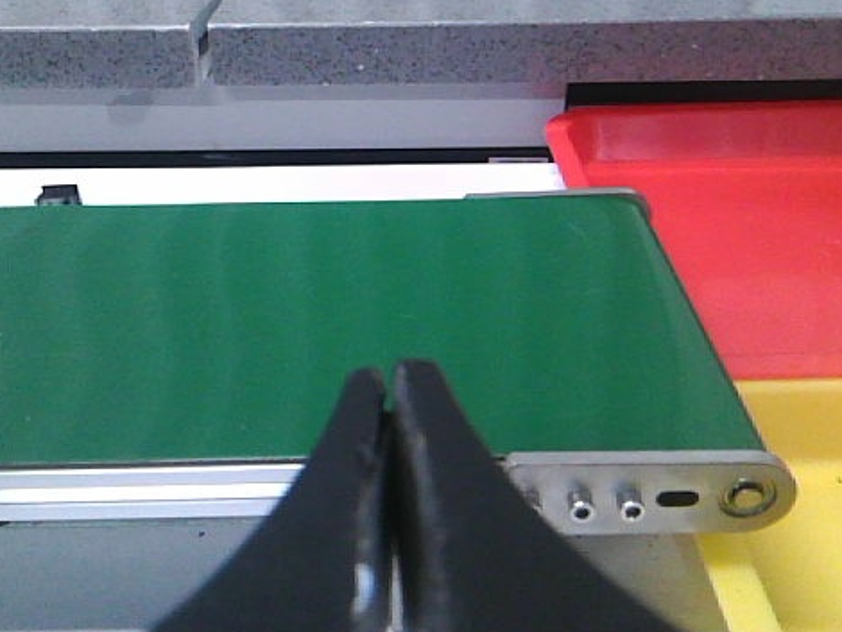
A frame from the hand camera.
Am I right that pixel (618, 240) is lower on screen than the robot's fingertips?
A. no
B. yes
A.
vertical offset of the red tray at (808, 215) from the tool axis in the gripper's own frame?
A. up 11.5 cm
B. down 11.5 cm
B.
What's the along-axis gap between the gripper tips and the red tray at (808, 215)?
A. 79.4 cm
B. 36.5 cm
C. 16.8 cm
B.
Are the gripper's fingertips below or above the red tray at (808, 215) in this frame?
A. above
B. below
B.
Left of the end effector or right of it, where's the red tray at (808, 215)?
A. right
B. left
A.
